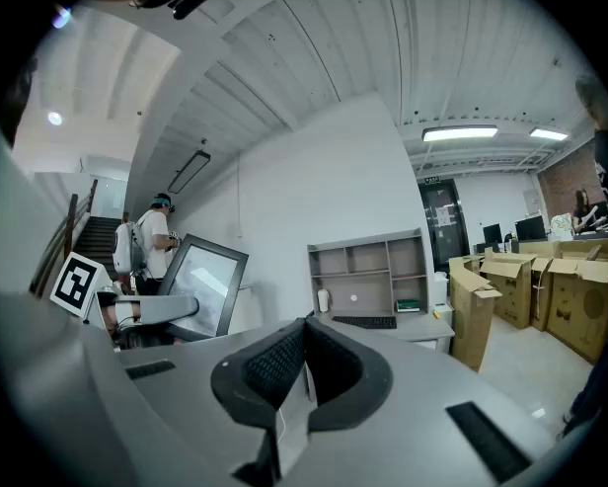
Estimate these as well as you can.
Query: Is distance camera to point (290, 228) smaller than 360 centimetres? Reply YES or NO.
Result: YES.
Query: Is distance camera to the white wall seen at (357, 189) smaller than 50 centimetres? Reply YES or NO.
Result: NO.
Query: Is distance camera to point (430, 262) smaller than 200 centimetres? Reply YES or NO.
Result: YES.
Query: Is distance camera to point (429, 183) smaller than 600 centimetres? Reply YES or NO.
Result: YES.
